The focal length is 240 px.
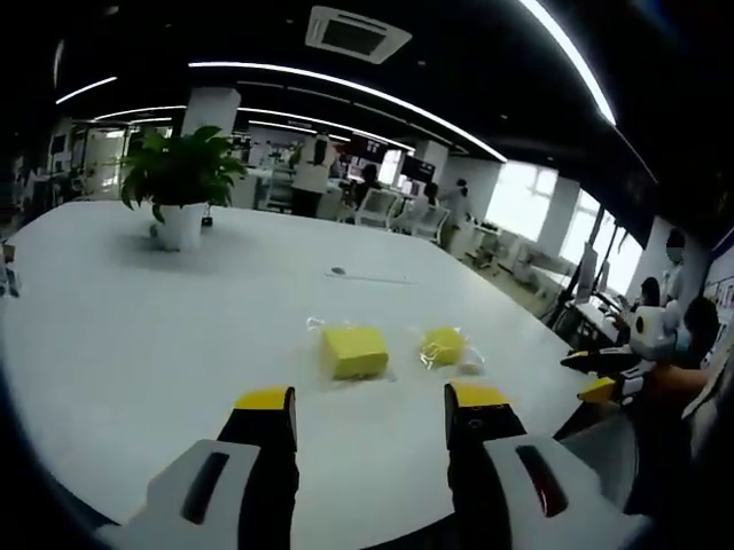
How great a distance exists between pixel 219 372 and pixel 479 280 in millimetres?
1005

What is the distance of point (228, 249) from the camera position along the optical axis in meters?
0.60

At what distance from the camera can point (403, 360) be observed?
40.5 centimetres

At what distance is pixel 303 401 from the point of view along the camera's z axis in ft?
0.90

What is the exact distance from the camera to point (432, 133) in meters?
5.44

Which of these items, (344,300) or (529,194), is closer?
(344,300)

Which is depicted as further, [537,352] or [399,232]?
[399,232]

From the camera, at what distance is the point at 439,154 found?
617.5 cm

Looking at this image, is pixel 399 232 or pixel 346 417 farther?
pixel 399 232

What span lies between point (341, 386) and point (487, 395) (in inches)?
10.82

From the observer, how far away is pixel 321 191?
277.3cm

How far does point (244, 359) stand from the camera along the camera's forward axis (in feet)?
0.99

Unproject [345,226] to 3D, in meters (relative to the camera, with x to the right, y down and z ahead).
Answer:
(-0.126, -0.245, 1.182)

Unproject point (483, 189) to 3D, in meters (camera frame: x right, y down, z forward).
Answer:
(2.872, -2.212, 5.480)

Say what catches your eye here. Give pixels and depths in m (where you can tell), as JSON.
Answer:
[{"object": "white table", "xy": [138, 344]}, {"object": "bare block", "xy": [353, 350], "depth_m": 0.335}, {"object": "plant", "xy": [178, 172], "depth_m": 0.391}]

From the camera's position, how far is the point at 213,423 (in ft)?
0.64

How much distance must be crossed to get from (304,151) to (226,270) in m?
2.46

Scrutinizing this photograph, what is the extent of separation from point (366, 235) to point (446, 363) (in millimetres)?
815
